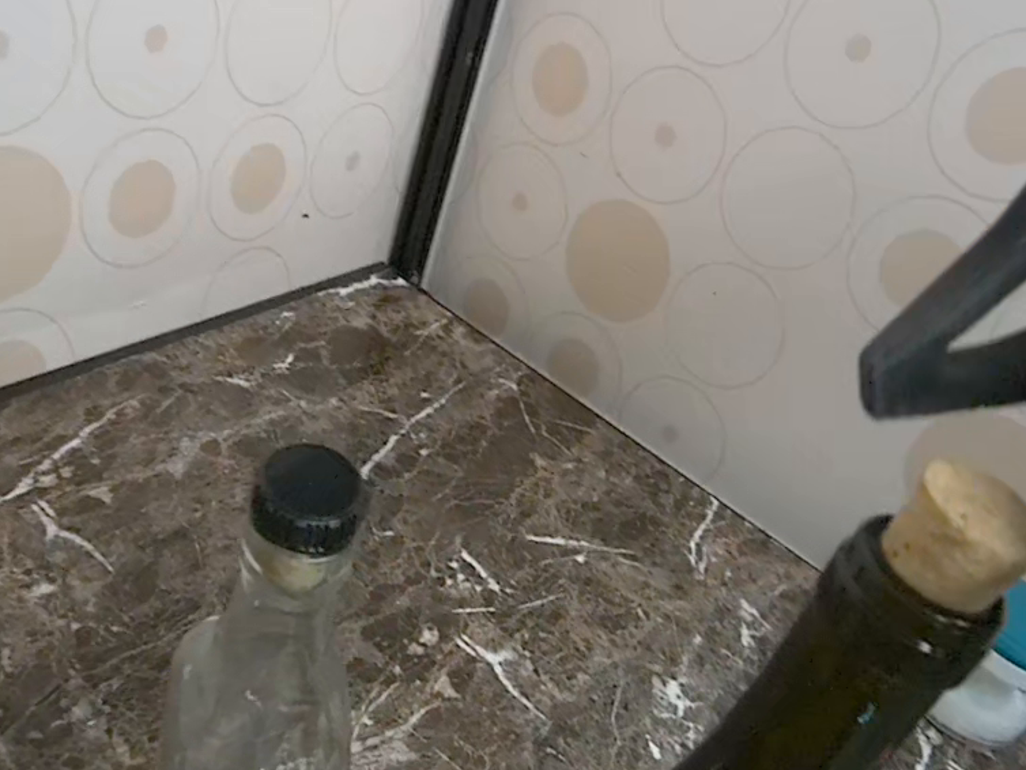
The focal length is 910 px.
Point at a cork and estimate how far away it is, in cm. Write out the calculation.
Location: (965, 540)
Opposite edges: (927, 597), (1004, 483)
Size in pixels = sqrt((1004 - 927)**2 + (597 - 483)**2) = 138 px
Real size ~ 2.2 cm
Distance from the camera = focal length * real size / size in pixels = 910 * 2.2 / 138 = 14.5 cm
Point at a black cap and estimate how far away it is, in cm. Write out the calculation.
Location: (312, 483)
Opposite edges: (294, 553), (321, 445)
Size in pixels = sqrt((321 - 294)**2 + (553 - 445)**2) = 111 px
Real size ~ 2.8 cm
Distance from the camera = focal length * real size / size in pixels = 910 * 2.8 / 111 = 23.0 cm
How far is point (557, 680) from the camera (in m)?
0.56
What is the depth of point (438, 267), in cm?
96.1
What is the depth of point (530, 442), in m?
0.74
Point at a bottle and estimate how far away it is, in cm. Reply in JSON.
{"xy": [257, 716], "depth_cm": 25.4}
